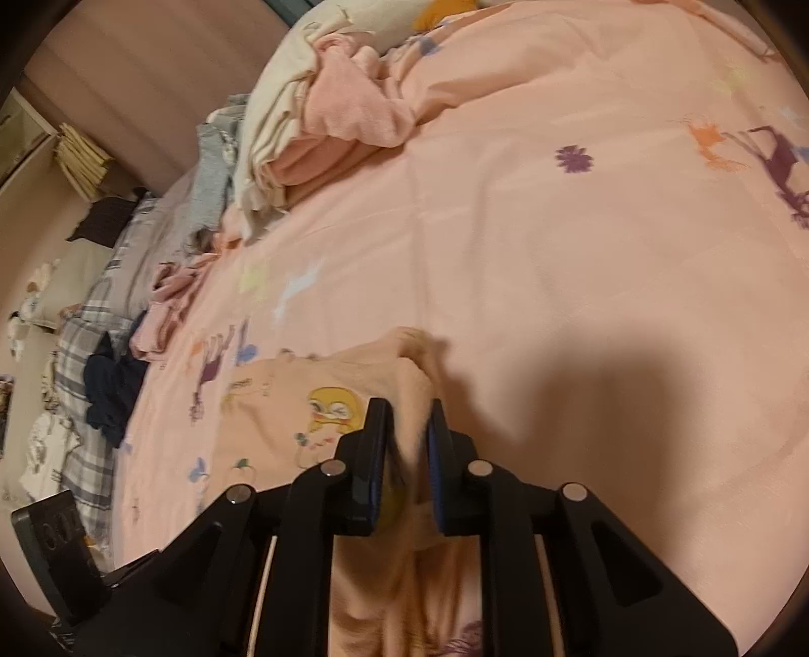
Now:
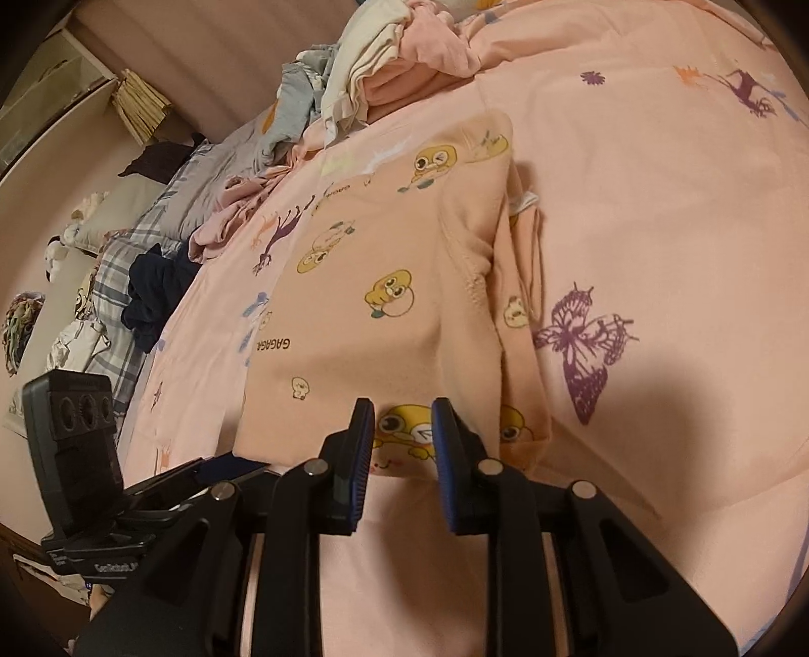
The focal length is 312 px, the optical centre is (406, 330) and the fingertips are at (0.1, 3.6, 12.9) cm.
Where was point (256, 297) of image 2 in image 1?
[196, 460]
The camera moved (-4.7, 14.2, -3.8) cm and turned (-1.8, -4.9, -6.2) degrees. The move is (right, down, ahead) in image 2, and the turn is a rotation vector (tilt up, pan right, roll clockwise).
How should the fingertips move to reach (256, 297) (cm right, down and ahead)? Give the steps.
In image 1: (196, 460)
Lens distortion: too large to triangulate
Depth by eye ≈ 31.2 cm
Right of the camera ≈ -16.4 cm
Down from the camera ≈ -3.6 cm
Offset = (right, down, depth) − fingertips = (-16.4, -3.6, 31.2) − (0.1, 3.6, 12.9) = (-16.5, -7.2, 18.3) cm
Between the fingers? no
